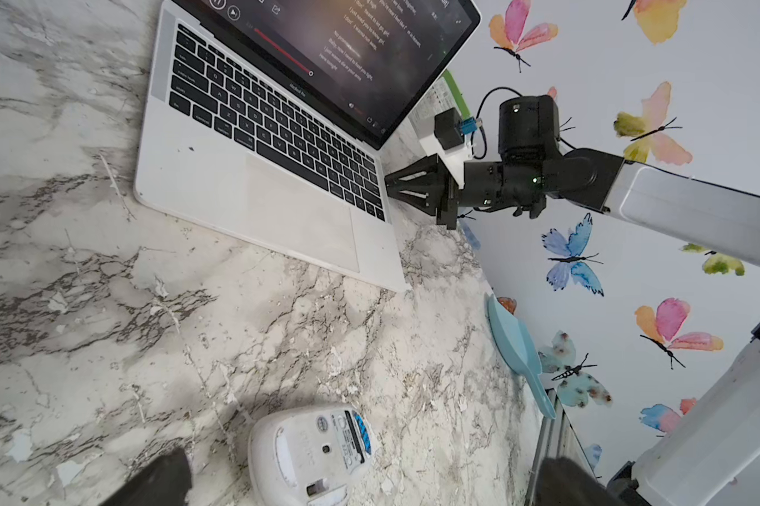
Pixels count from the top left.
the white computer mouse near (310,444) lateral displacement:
Left 3.4 centimeters
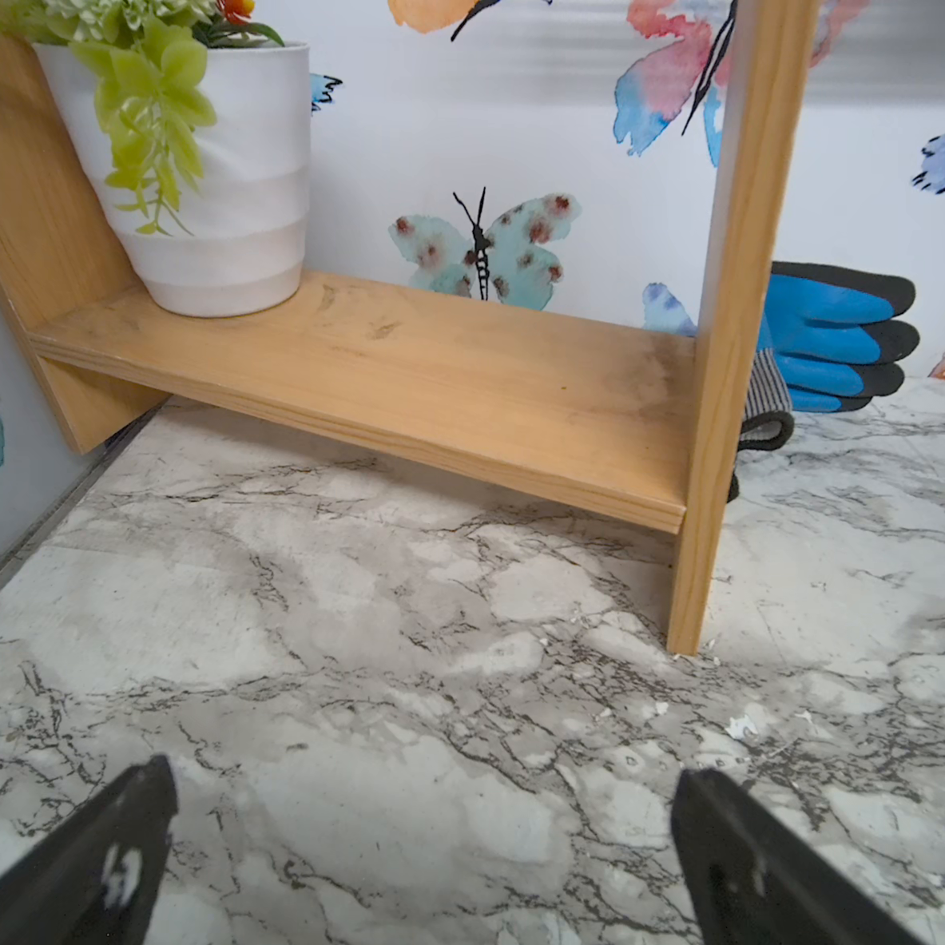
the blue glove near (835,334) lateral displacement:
Right 26.8 centimeters
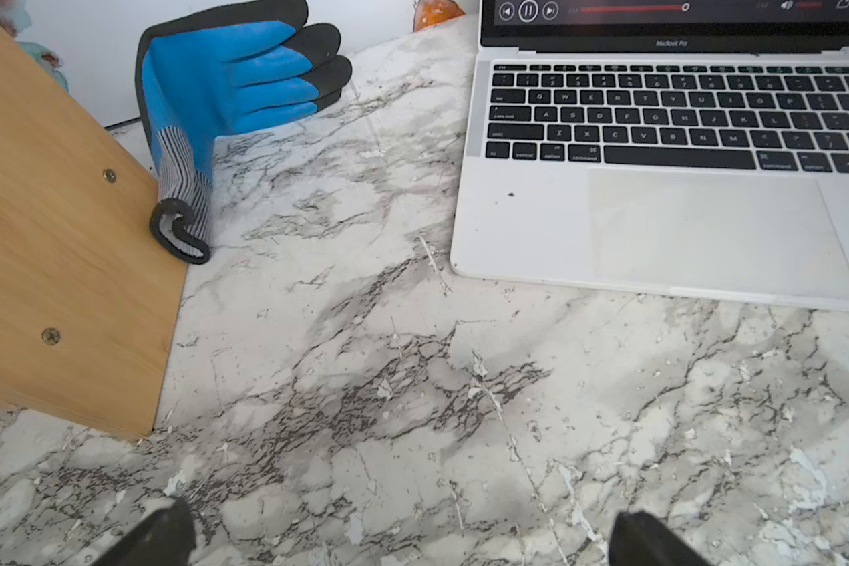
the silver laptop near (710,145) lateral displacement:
Right 21.1 centimeters
